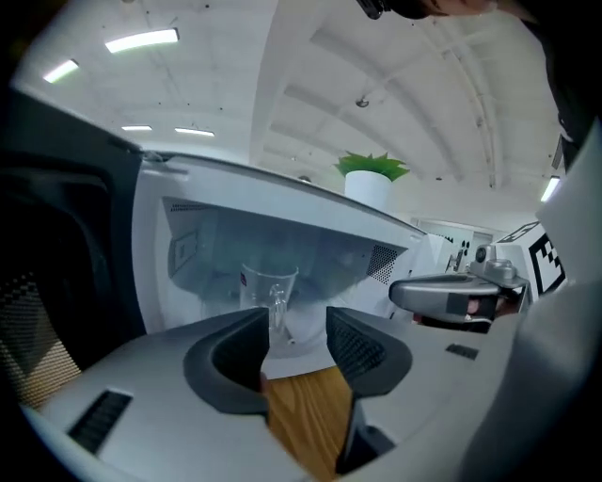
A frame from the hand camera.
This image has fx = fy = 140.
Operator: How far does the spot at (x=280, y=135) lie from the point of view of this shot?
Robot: The camera is 418.0 cm from the spot at (x=280, y=135).
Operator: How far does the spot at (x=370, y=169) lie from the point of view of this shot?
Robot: The camera is 27.0 cm from the spot at (x=370, y=169).
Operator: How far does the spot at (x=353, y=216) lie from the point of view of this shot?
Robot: The camera is 12.7 cm from the spot at (x=353, y=216).
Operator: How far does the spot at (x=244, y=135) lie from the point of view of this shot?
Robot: The camera is 409.2 cm from the spot at (x=244, y=135).
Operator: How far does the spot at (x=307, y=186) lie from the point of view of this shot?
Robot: The camera is 10.4 cm from the spot at (x=307, y=186).
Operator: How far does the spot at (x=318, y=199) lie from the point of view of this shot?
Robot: The camera is 11.1 cm from the spot at (x=318, y=199).
